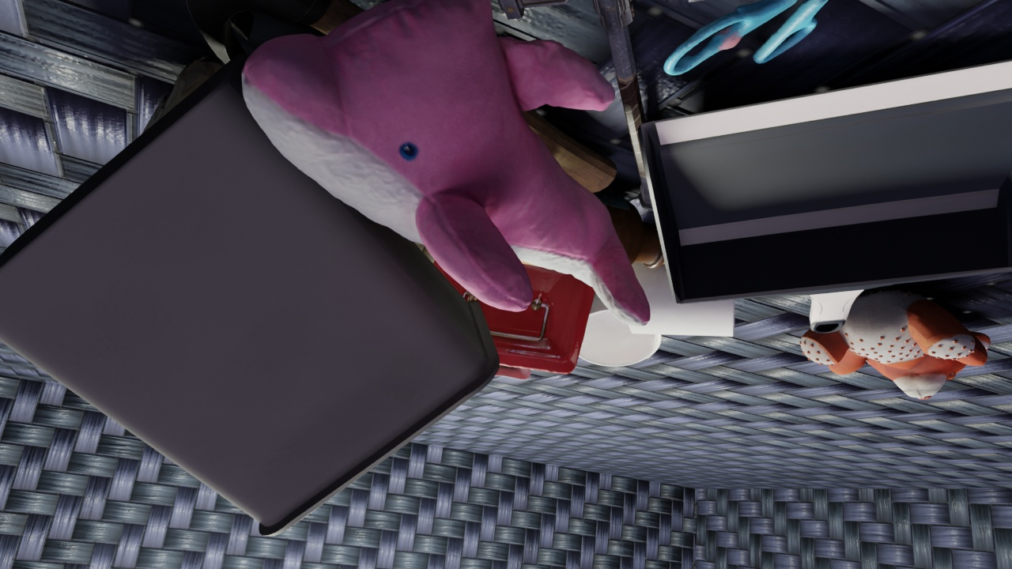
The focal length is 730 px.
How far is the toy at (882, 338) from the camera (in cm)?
76.5
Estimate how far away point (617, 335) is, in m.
0.796
